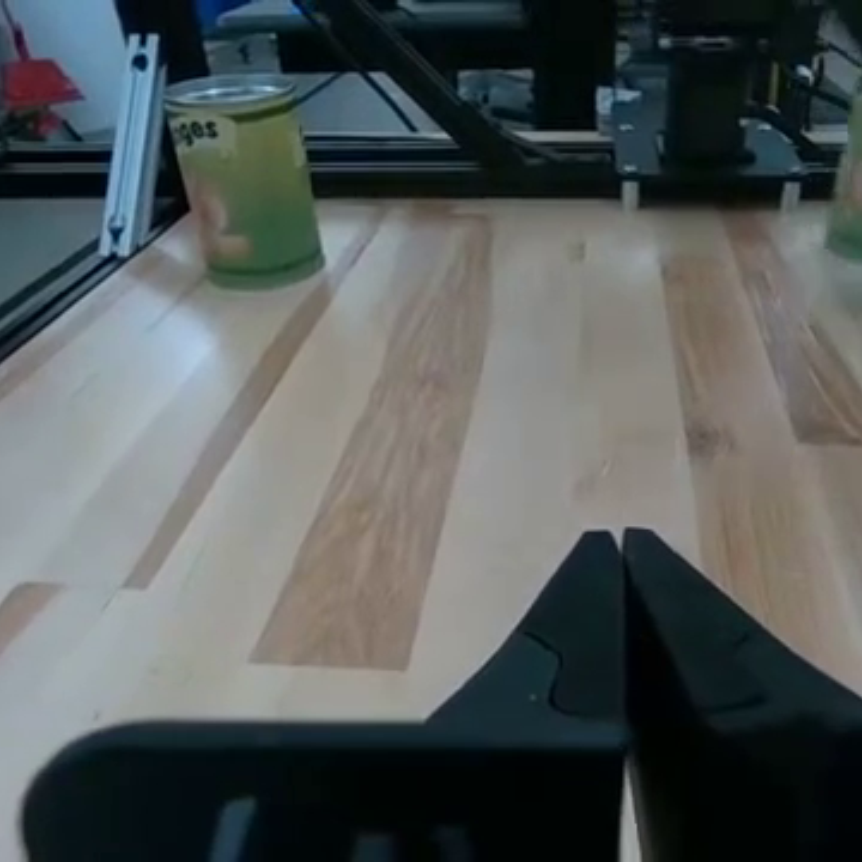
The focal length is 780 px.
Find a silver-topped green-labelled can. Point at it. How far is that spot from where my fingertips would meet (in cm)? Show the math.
Where the fingertips would meet: at (605, 569), depth ≈ 10.9 cm
Silver-topped green-labelled can: at (238, 135), depth ≈ 38.8 cm
Forward = object depth - fingertip depth = 38.8 - 10.9 = 27.9 cm
Right of the fingertips ≈ -15.7 cm
Down from the fingertips ≈ -17.0 cm
Total distance = sqrt(forward^2 + right^2 + down^2) = sqrt(27.9^2 + (-15.7)^2 + (-17.0)^2) = 36.2 cm
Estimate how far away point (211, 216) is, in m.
0.415
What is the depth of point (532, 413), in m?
0.331
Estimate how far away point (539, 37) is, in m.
0.882
